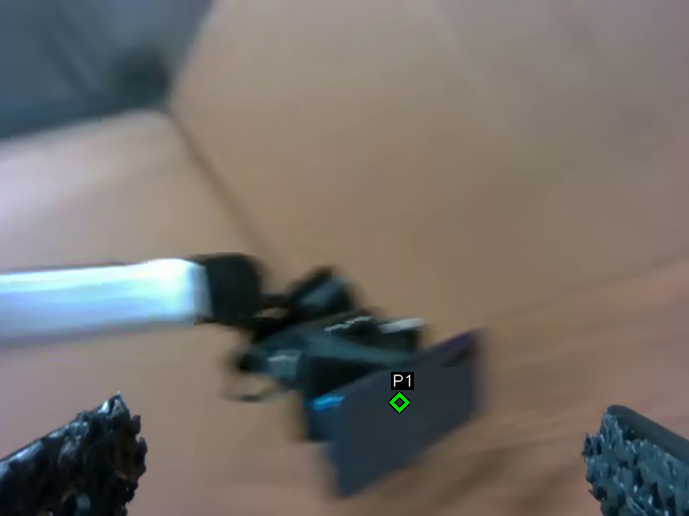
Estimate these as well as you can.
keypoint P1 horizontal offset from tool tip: Right by 0.017 m
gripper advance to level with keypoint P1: 0.181 m
